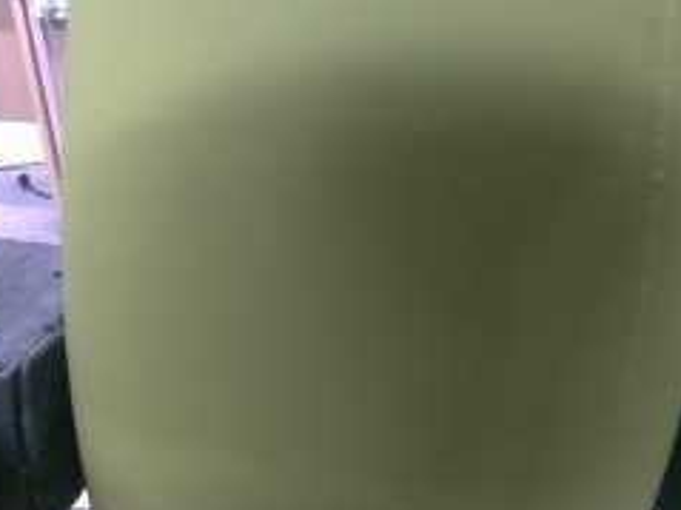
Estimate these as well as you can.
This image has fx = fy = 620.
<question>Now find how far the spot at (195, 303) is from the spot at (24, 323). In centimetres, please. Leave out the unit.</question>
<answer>3.6</answer>
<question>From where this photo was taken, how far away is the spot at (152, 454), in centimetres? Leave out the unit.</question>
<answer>6.1</answer>
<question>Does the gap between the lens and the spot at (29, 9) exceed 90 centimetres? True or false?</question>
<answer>true</answer>
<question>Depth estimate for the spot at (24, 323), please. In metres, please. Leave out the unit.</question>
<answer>0.076</answer>
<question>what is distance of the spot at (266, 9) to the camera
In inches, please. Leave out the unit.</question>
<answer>1.8</answer>
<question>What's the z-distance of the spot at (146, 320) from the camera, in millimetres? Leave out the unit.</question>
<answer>55</answer>
